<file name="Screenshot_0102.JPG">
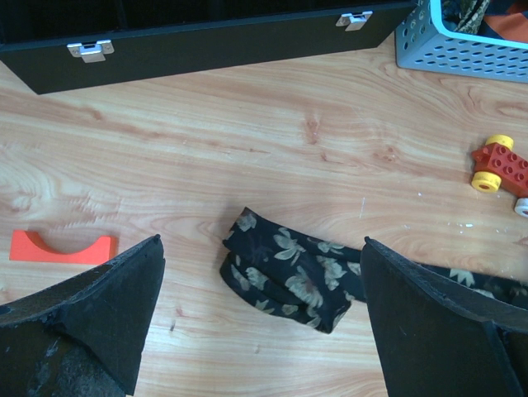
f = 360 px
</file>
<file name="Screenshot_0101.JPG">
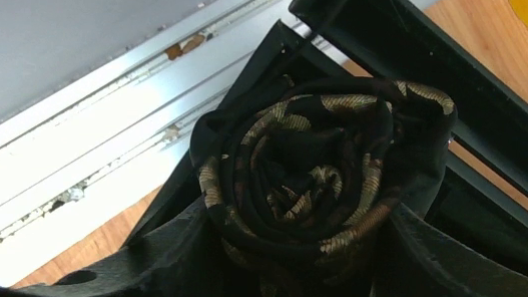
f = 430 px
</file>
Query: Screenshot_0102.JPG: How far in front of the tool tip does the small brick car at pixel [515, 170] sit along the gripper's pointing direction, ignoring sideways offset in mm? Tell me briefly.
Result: 191 mm along the approach axis.
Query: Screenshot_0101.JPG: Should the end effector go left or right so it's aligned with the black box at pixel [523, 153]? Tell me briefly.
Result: Hmm, right.
